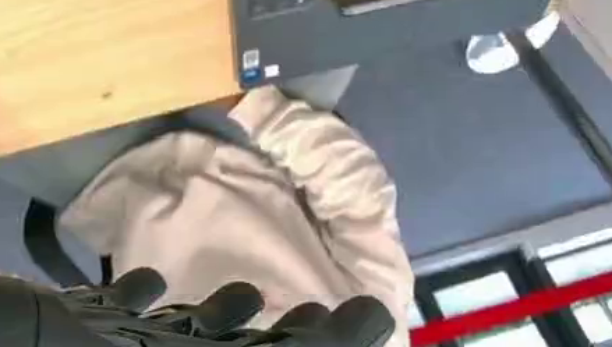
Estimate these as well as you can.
From the lens, the surface at <602, 106> is about 2.664 m away.
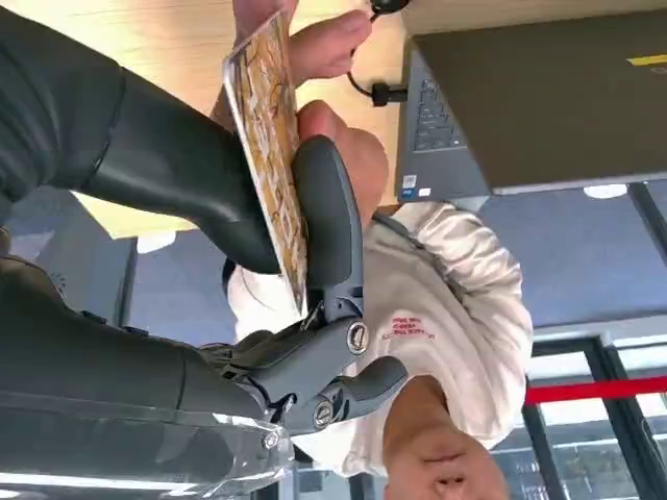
From the lens, the surface at <620, 441> is about 3.193 m away.
